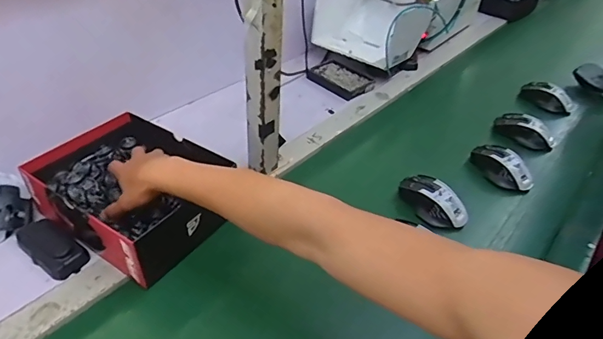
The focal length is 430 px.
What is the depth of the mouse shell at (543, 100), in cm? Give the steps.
Endpoints: (522, 85), (573, 110)
Real size ≈ 12.9 cm
Apparent size = √((573 − 522)² + (110 − 85)²) = 57 px
Depth = focal length × real size ÷ apparent size = 430 × 12.9 ÷ 57 = 97.3 cm
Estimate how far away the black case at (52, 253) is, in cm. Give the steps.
Endpoints: (26, 224), (77, 272)
Real size ≈ 9.6 cm
Apparent size = √((77 − 26)² + (272 − 224)²) = 70 px
Depth = focal length × real size ÷ apparent size = 430 × 9.6 ÷ 70 = 59.0 cm
